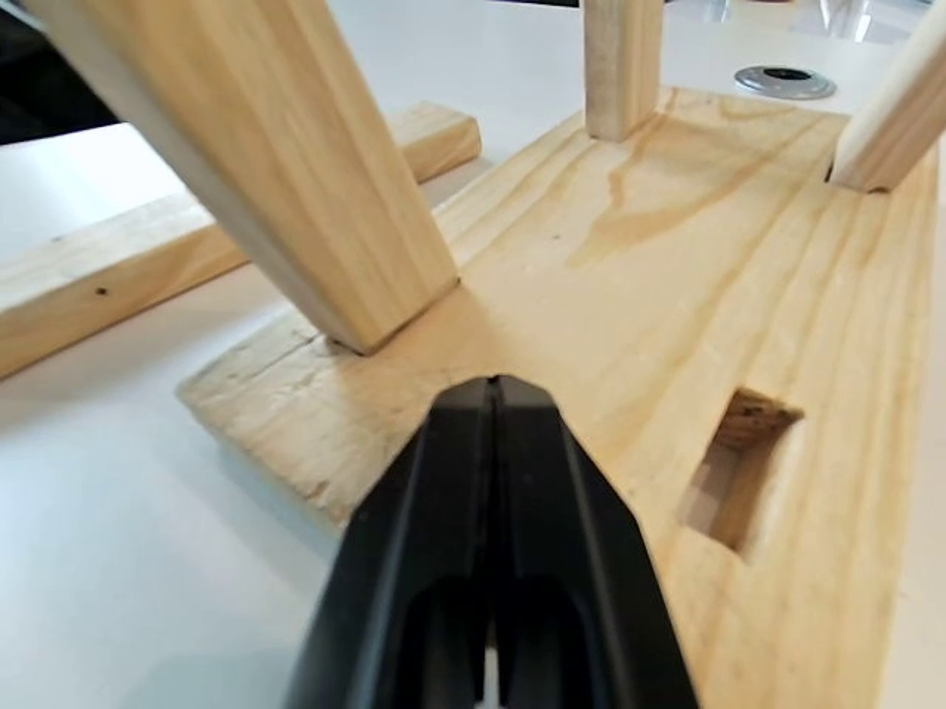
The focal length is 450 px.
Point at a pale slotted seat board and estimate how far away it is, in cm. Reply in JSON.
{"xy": [665, 272], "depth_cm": 13.0}
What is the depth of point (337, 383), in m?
0.11
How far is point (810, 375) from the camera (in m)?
0.10
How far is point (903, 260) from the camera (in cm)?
13.1
